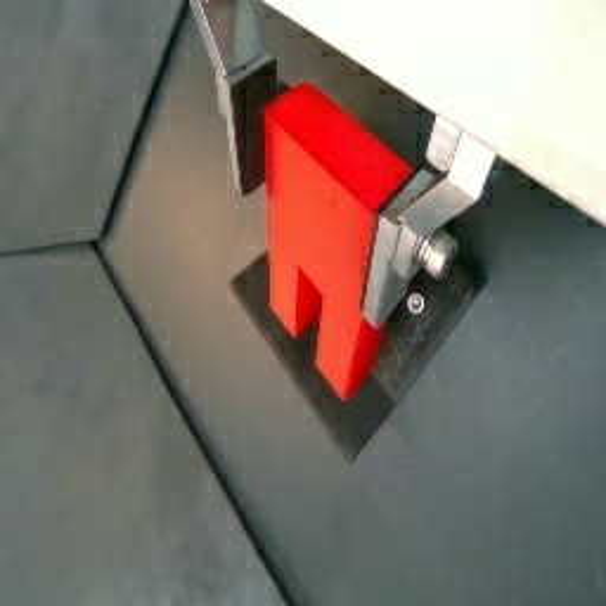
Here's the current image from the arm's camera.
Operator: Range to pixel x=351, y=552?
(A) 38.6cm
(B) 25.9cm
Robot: B
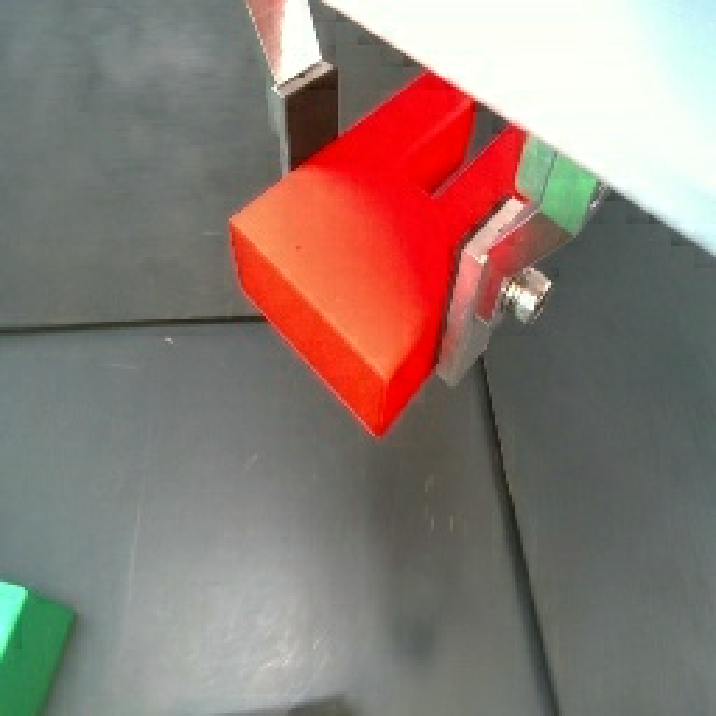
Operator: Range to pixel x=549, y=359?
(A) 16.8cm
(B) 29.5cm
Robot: B
